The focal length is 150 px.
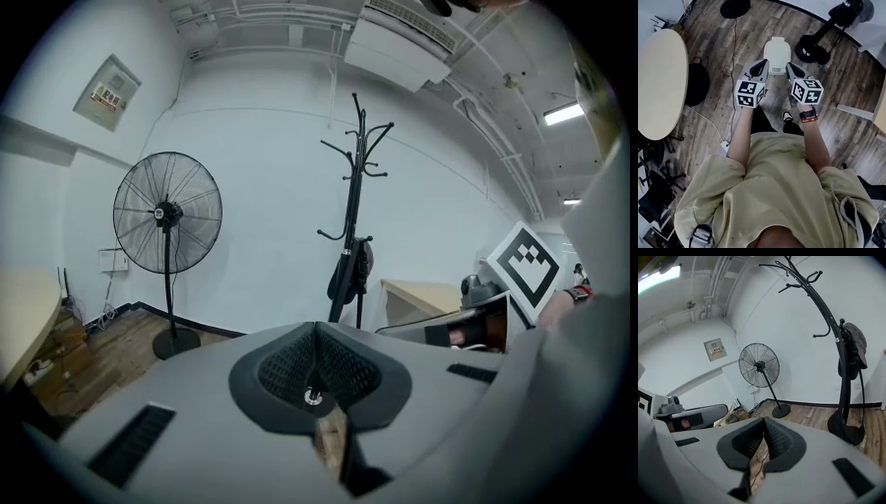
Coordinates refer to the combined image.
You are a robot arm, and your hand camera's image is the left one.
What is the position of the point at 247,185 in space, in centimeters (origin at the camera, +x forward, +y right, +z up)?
(117.2, -59.4, 54.3)

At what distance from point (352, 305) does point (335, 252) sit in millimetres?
577

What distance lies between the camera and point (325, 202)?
128.7 cm

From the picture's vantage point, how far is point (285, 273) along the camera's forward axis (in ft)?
4.150

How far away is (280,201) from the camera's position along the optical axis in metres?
1.227

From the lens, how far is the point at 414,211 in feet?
4.816

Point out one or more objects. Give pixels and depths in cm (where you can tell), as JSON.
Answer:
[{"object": "black coat stand", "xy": [352, 227], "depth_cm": 72.7}, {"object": "black standing fan", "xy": [167, 214]}]

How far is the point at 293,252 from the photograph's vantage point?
1265 mm

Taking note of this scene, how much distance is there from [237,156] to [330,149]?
868 mm

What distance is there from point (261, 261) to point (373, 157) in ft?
4.951

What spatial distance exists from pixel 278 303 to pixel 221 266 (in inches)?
24.15

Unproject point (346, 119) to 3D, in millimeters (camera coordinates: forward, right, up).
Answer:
(1288, 329, 1376)

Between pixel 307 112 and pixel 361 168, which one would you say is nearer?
pixel 361 168

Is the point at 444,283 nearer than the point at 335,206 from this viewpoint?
No

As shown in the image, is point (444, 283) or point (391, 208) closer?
point (391, 208)

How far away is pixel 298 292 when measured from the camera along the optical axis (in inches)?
50.92

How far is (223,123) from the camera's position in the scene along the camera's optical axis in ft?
3.545

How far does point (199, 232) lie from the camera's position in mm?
956
